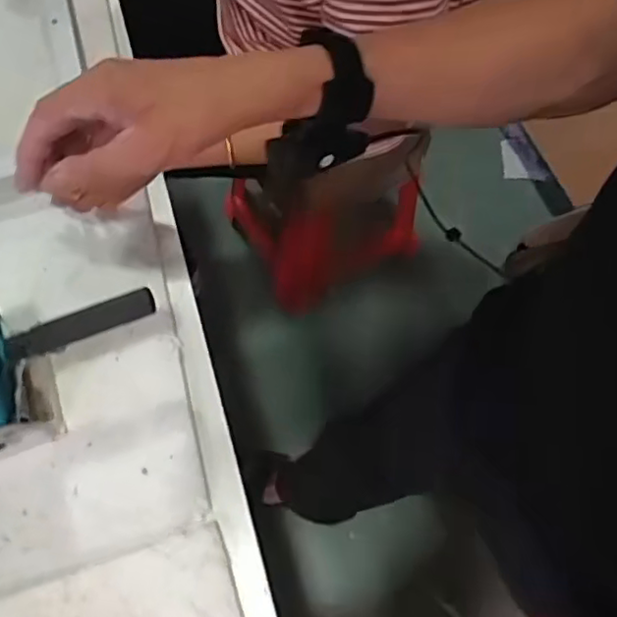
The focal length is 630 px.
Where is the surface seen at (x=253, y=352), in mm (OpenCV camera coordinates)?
(-128, 93, 1433)

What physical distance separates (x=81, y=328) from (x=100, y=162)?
0.203 meters

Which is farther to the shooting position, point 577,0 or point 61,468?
point 61,468

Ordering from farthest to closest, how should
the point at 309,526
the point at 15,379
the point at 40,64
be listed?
the point at 309,526 → the point at 40,64 → the point at 15,379

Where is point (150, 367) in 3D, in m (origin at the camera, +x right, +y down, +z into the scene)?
(-0.164, 0.060, 0.644)

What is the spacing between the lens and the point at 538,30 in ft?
1.295

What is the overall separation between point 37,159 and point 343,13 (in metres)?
0.445

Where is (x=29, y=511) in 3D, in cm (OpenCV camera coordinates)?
(-26.3, 18.8, 59.0)

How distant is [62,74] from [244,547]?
0.595 m

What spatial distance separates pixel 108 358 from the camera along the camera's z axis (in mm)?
643

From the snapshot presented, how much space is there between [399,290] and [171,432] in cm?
120.2

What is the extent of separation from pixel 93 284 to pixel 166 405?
6.25 inches

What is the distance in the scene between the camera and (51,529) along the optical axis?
0.586 meters

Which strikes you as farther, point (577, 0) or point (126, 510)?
point (126, 510)

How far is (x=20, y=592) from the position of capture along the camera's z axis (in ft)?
1.865

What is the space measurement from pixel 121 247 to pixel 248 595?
1.190 ft

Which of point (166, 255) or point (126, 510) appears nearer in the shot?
point (126, 510)

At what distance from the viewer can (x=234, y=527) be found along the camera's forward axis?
61.3cm

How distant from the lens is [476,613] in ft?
4.653

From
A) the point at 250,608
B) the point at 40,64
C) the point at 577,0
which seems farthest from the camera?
the point at 40,64

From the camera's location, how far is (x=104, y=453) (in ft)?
2.001

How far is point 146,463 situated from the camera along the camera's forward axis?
2.005ft

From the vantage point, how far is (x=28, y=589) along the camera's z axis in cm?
56.9
